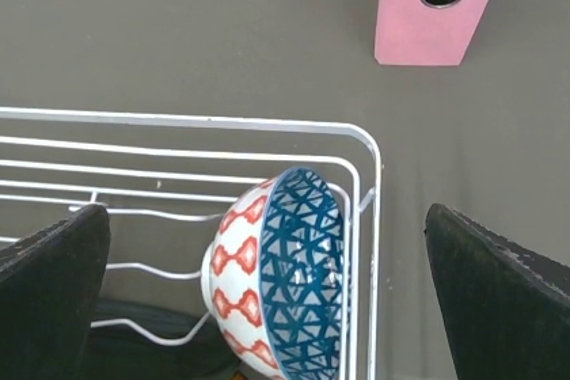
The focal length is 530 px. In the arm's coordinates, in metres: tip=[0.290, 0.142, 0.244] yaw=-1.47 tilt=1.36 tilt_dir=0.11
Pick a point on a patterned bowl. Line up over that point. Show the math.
Patterned bowl: pixel (272, 268)
Spot straight below the gripper: (290, 317)
Error right in the image ≈ -0.009 m
Error up in the image ≈ 0.026 m
Image right, in the arm's axes = (cos(yaw), sin(yaw)) = (cos(-1.47), sin(-1.47)) = (0.101, -0.995)
Image up, in the arm's axes = (-sin(yaw), cos(yaw)) = (0.995, 0.101)
Move = error right × image right + error up × image up = -0.009 × (0.101, -0.995) + 0.026 × (0.995, 0.101) = (0.025, 0.012) m
New position = tip + move = (0.290, 0.142) + (0.025, 0.012) = (0.315, 0.154) m
Distance to move = √(0.025² + 0.012²) = 0.028 m
Lined up already (within 0.02 m)? 0.028 ≥ 0.02, so no
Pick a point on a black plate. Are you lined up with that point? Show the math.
Black plate: pixel (121, 365)
Spot straight below the gripper: (290, 317)
Error right in the image ≈ -0.077 m
Error up in the image ≈ -0.027 m
Image right, in the arm's axes = (cos(yaw), sin(yaw)) = (cos(-1.47), sin(-1.47)) = (0.101, -0.995)
Image up, in the arm's axes = (-sin(yaw), cos(yaw)) = (0.995, 0.101)
Move = error right × image right + error up × image up = -0.077 × (0.101, -0.995) + (-0.027) × (0.995, 0.101) = (-0.035, 0.074) m
New position = tip + move = (0.290, 0.142) + (-0.035, 0.074) = (0.255, 0.216) m
Distance to move = √((-0.035)² + 0.074²) = 0.082 m
Lined up (within 0.02 m)? 0.082 ≥ 0.02, so no
